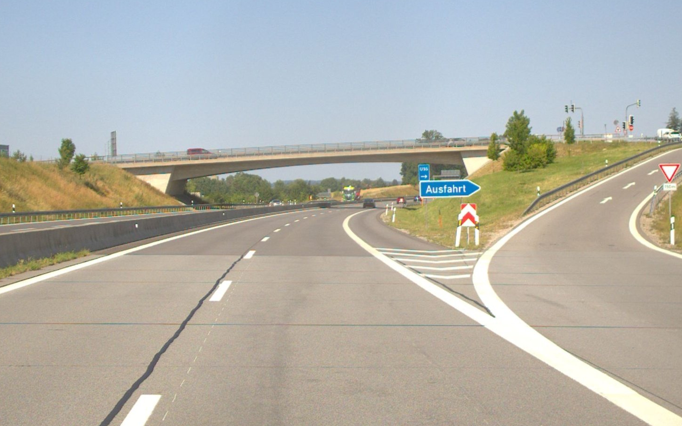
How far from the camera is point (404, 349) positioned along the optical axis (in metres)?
16.2

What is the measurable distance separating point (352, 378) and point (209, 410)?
7.85ft

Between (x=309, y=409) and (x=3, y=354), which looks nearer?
(x=309, y=409)

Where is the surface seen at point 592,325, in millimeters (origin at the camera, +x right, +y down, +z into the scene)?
(3035, 1355, 19464)

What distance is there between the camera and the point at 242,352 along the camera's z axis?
52.2 feet

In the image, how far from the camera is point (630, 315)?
70.5 feet

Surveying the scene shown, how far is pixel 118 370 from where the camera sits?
1411 cm

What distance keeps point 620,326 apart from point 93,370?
7710mm

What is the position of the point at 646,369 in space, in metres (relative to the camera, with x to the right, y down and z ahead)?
(2.77, 1.42, 14.67)

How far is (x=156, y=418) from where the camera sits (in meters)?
11.1

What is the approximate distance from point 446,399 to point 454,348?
429 centimetres

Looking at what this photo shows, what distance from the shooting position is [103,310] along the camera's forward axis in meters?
21.4

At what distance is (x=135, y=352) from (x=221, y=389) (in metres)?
3.18

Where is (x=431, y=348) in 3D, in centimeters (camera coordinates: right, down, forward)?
(93, 138, 1649)

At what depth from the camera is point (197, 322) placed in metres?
19.3

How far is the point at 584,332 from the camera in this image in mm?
18669

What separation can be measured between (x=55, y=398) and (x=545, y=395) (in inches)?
150

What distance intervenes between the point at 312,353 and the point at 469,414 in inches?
182

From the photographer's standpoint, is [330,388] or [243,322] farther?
[243,322]

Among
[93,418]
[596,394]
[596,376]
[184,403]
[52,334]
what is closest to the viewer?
[93,418]

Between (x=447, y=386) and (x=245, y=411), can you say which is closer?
(x=245, y=411)

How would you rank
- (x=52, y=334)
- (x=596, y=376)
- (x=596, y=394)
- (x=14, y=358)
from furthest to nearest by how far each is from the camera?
(x=52, y=334) > (x=14, y=358) > (x=596, y=376) > (x=596, y=394)

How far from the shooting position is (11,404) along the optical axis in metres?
11.8
